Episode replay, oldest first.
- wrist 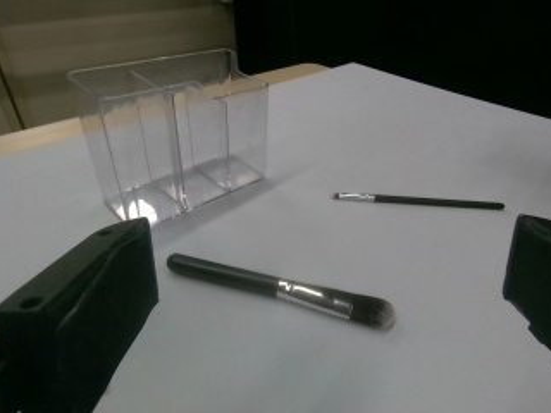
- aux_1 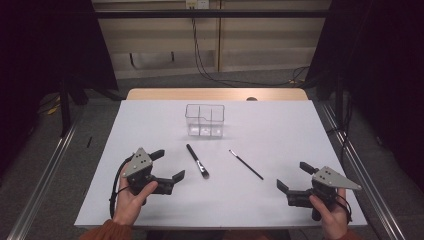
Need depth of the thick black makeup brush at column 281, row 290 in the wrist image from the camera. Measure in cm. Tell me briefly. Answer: It's roughly 22.7 centimeters from the lens.
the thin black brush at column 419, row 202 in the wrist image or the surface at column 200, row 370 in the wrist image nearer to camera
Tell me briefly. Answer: It looks like the surface at column 200, row 370 in the wrist image is nearer.
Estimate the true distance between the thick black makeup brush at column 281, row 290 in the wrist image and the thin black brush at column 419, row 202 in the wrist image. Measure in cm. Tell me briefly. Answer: I'd say 15.9 centimeters.
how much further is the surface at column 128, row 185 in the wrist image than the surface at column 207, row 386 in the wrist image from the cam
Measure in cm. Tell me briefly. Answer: Approximately 6.7 centimeters.
